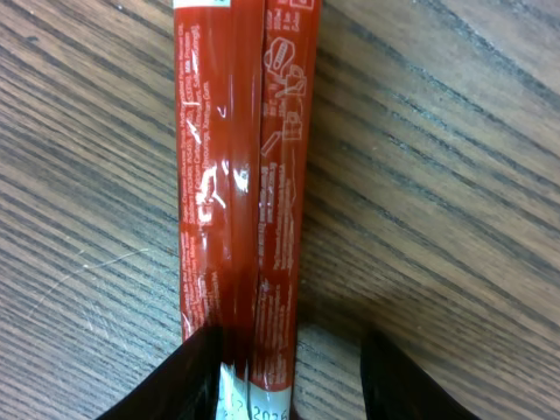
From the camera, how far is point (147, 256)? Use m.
It's 0.098m away.
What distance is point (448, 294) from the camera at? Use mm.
It's roughly 91mm from the lens.
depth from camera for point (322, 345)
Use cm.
Looks like 9.9cm.
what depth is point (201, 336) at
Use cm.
Around 8.6cm.
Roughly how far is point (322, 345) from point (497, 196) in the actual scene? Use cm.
Straight line: 5.6cm.
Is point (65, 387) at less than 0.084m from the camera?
No
